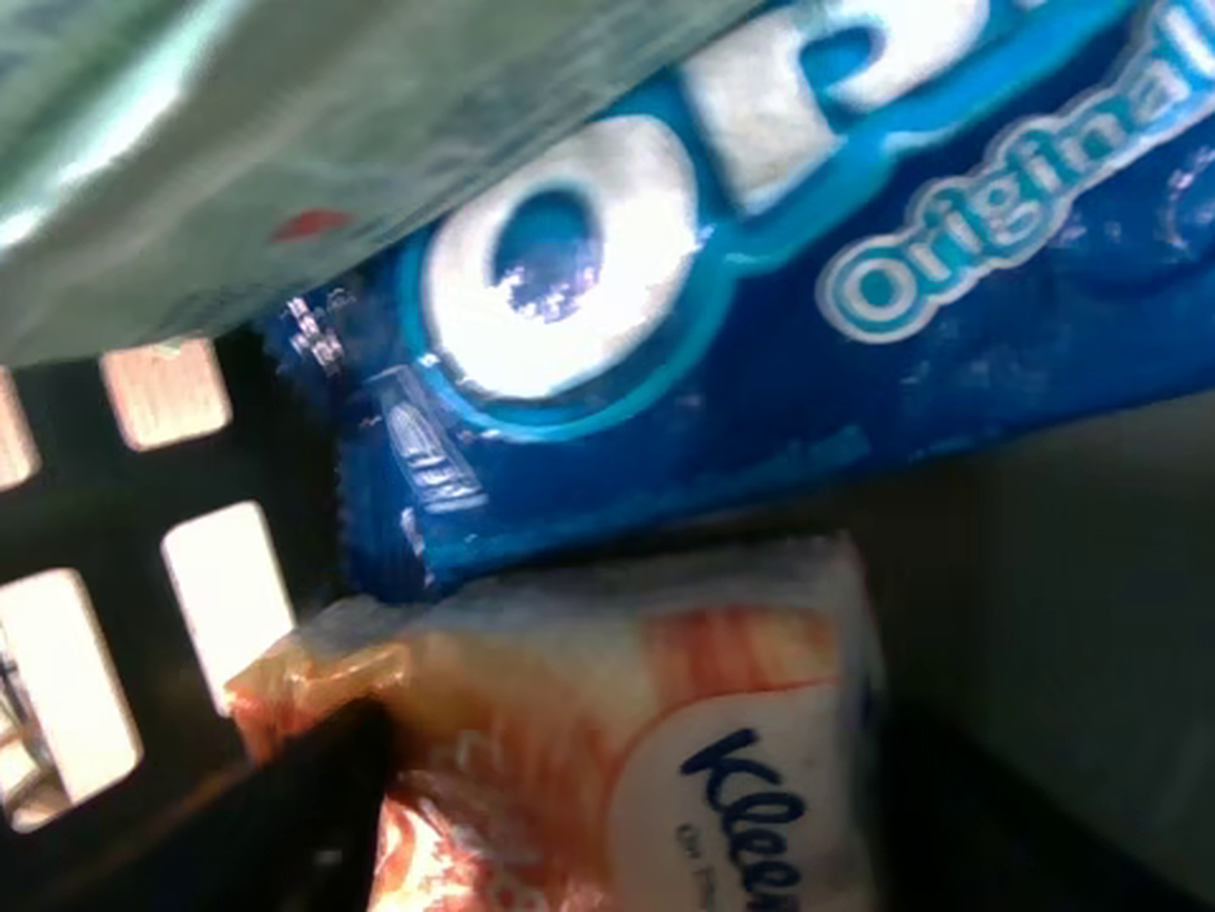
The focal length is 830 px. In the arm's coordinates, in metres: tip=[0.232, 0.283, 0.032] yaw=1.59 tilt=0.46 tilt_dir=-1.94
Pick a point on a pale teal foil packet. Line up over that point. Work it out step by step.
Pale teal foil packet: at (99, 178)
Where the gripper would land: (624, 748)
Offset right in the picture ≈ -0.008 m
Offset up in the picture ≈ 0.061 m
Picture right, in the arm's axes = (cos(yaw), sin(yaw)) = (cos(1.59), sin(1.59)) = (-0.019, 1.000)
Picture up, in the arm's axes = (-sin(yaw), cos(yaw)) = (-1.000, -0.019)
Move = offset right × picture right + offset up × picture up = -0.008 × (-0.019, 1.000) + 0.061 × (-1.000, -0.019) = (-0.061, -0.009) m
Goal = tip + move = (0.232, 0.283) + (-0.061, -0.009) = (0.171, 0.274) m
Distance to move = √((-0.061)² + (-0.009)²) = 0.062 m
Lined up before the move (within 0.02 m)? 0.062 ≥ 0.02, so no
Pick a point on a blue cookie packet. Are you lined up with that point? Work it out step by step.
Blue cookie packet: at (947, 224)
Where the gripper would land: (624, 748)
Offset right in the picture ≈ 0.030 m
Offset up in the picture ≈ 0.059 m
Picture right, in the arm's axes = (cos(yaw), sin(yaw)) = (cos(1.59), sin(1.59)) = (-0.019, 1.000)
Picture up, in the arm's axes = (-sin(yaw), cos(yaw)) = (-1.000, -0.019)
Move = offset right × picture right + offset up × picture up = 0.030 × (-0.019, 1.000) + 0.059 × (-1.000, -0.019) = (-0.060, 0.029) m
Goal = tip + move = (0.232, 0.283) + (-0.060, 0.029) = (0.172, 0.312) m
Distance to move = √((-0.060)² + 0.029²) = 0.067 m
Lined up (within 0.02 m)? 0.067 ≥ 0.02, so no
